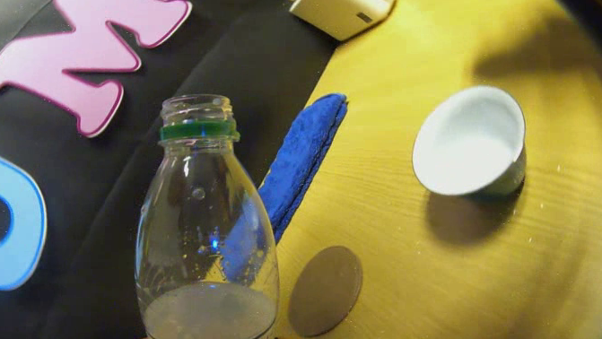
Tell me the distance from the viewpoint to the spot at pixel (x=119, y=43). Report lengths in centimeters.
39.6 centimeters

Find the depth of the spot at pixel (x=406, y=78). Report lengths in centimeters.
34.1 centimeters

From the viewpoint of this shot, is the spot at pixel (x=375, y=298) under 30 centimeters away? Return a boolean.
true

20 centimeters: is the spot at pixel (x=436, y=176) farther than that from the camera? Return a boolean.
false

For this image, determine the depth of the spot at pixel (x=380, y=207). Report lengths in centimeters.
23.4 centimeters

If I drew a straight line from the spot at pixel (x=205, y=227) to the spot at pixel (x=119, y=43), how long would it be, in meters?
0.498 meters

